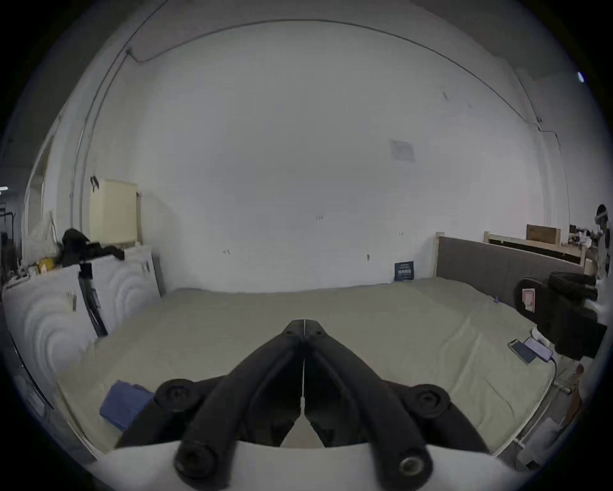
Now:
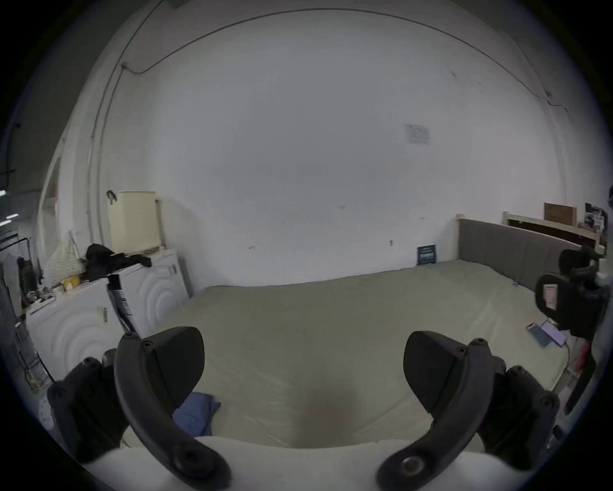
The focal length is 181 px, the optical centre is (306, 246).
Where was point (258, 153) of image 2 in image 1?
[242, 157]
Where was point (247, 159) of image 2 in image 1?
[231, 161]
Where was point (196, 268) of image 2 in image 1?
[170, 268]
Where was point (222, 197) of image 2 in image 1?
[202, 197]
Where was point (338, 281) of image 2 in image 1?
[311, 292]
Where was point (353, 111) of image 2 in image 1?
[341, 123]
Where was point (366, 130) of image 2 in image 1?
[352, 143]
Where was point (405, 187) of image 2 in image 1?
[386, 202]
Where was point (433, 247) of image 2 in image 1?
[411, 264]
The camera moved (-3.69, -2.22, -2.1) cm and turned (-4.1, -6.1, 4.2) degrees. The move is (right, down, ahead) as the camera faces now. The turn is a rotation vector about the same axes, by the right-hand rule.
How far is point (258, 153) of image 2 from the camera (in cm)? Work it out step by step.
Match in image 1: (242, 157)
Lens distortion: too large to triangulate
Estimated depth ≈ 109.2 cm
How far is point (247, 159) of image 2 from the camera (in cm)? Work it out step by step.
Match in image 1: (231, 161)
Lens distortion: too large to triangulate
Estimated depth ≈ 110.1 cm
